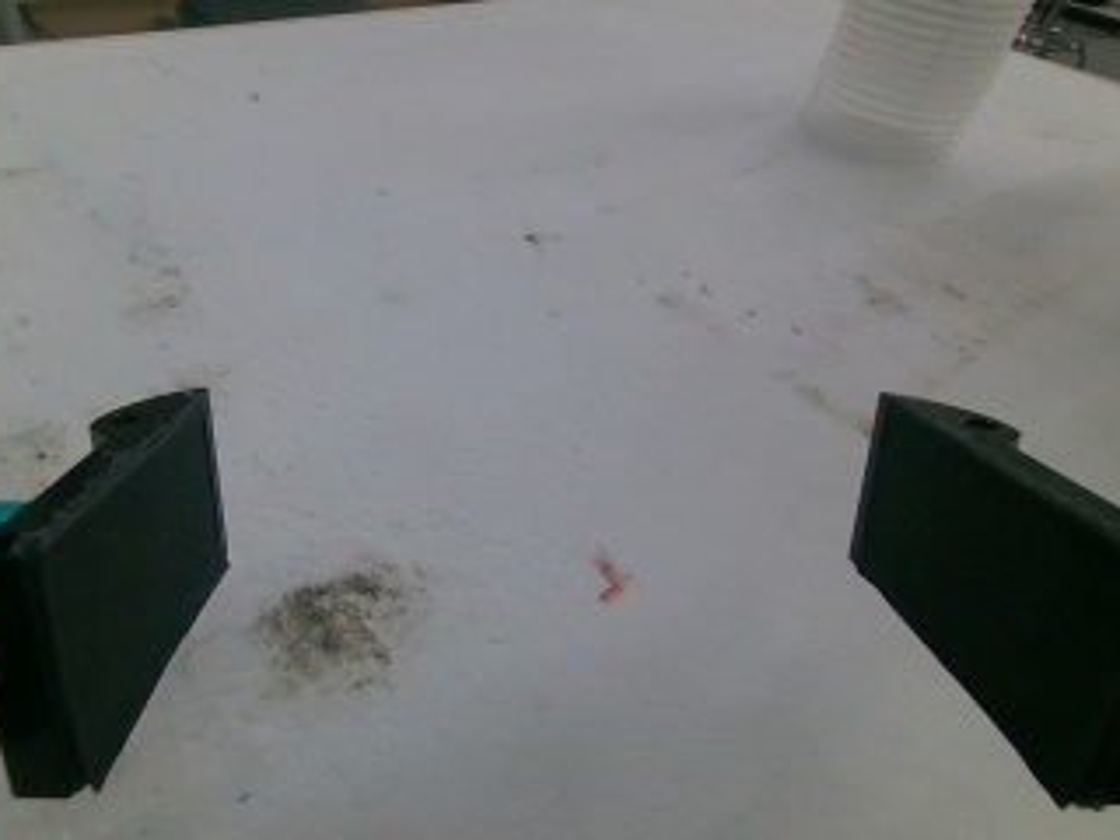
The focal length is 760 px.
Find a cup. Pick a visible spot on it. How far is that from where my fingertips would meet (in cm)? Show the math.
Where the fingertips would meet: pixel (534, 470), depth ≈ 11.4 cm
Cup: pixel (915, 61), depth ≈ 31.2 cm
Forward = object depth − fingertip depth = 31.2 − 11.4 = 19.8 cm
Right of the fingertips ≈ 17.5 cm
Down from the fingertips ≈ -15.6 cm
Total distance = √(forward² + right² + down²) = √(19.8² + 17.5² + (-15.6)²) = 30.7 cm
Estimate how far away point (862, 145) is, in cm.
33.9
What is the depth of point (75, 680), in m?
0.061
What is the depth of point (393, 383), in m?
0.192
